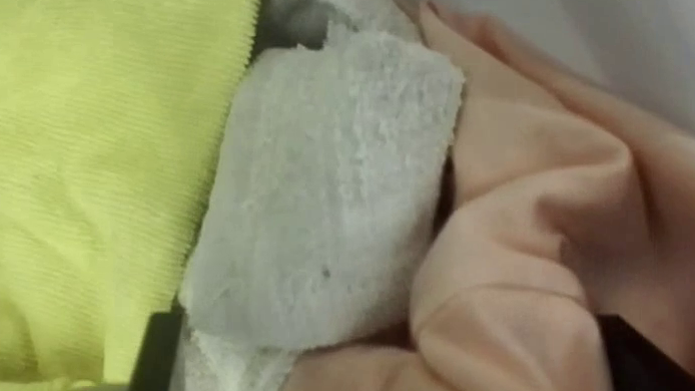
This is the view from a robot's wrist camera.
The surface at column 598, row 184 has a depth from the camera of 0.160 metres.
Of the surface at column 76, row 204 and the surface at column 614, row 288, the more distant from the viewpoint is the surface at column 76, row 204.
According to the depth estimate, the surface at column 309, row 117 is 0.175 metres from the camera.
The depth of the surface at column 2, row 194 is 0.200 metres.
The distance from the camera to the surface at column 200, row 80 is 0.191 metres.
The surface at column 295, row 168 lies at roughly 0.174 metres from the camera.
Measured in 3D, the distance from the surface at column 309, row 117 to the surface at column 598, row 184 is 0.064 metres.
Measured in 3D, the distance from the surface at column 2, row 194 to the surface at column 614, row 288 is 0.161 metres.
